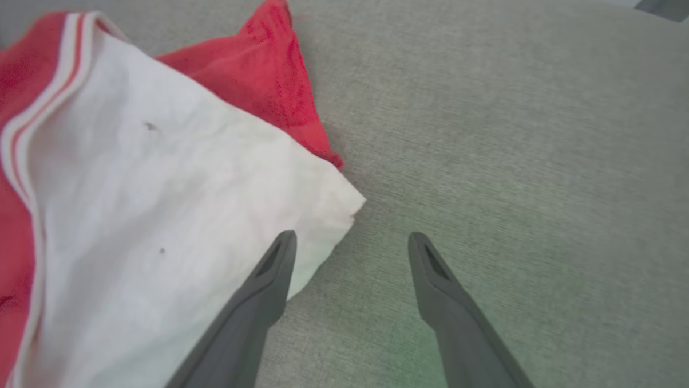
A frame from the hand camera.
Q1. For the log: distance between the point at x=84, y=238 and the point at x=299, y=102, in meters? Digits only.
A1. 0.123

Q2. For the log: distance between the point at x=472, y=70 and the point at x=450, y=24, in meters? Digits only.
A2. 0.036

Q3. For the log: distance between the point at x=482, y=288 and the point at x=188, y=267, in meters? Digits only.
A3. 0.144

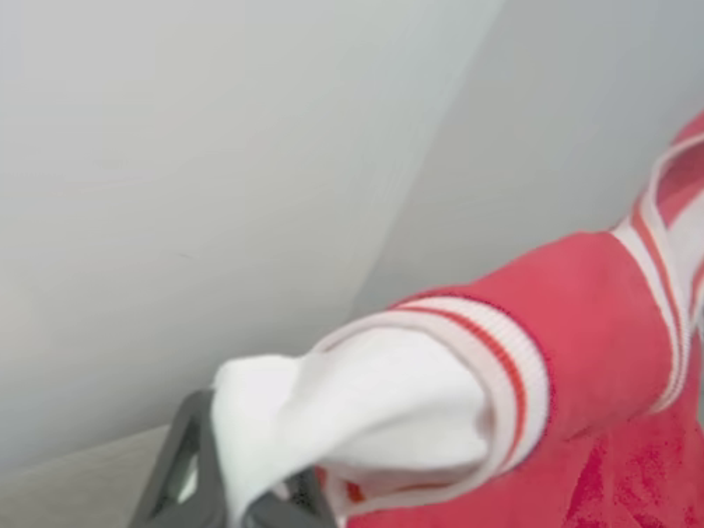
Q4. For the log: distance between the point at x=363, y=178 and the point at x=489, y=98, in meters? Digits only.
A4. 0.127

Q5. For the log: distance between the point at x=314, y=322 and the point at x=114, y=524, in meters? Digits only.
A5. 0.266

Q6. For the log: distance between the point at x=154, y=262 and the point at x=303, y=143, in meters? Digits only.
A6. 0.120

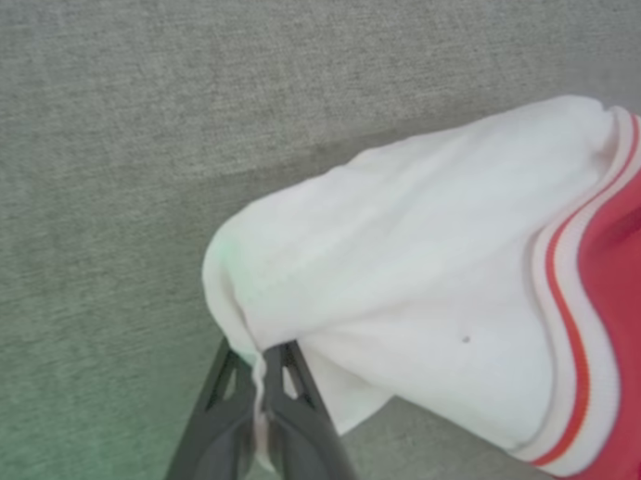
Q7. For the log: distance between the point at x=140, y=318 and the point at x=40, y=297, in meters? Digits only.
A7. 0.028

Q8. For the log: distance between the point at x=403, y=50 and the point at x=77, y=456, in meters? Digits only.
A8. 0.168

Q9. For the log: distance between the point at x=155, y=27 and the point at x=564, y=74, in meters? Digits only.
A9. 0.158

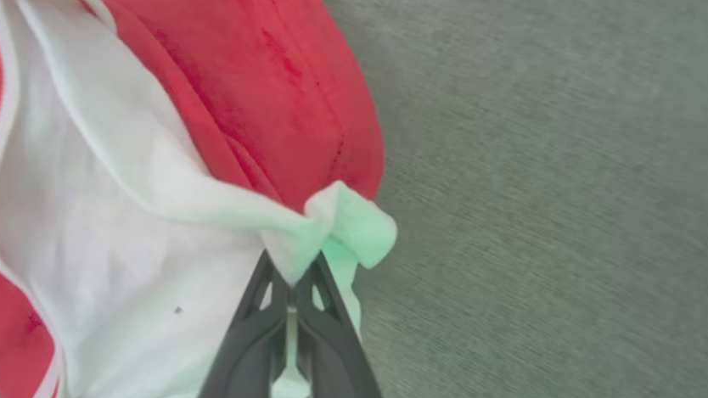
Q10. For the log: distance between the point at x=694, y=217 and the point at x=476, y=222, in meters? Digits only.
A10. 0.073

Q11. For the log: distance between the point at x=420, y=272 and the point at x=279, y=182, in meters? Digits only.
A11. 0.062

Q12. For the log: distance between the point at x=360, y=46 and the point at x=553, y=148, in meters? Digits only.
A12. 0.078

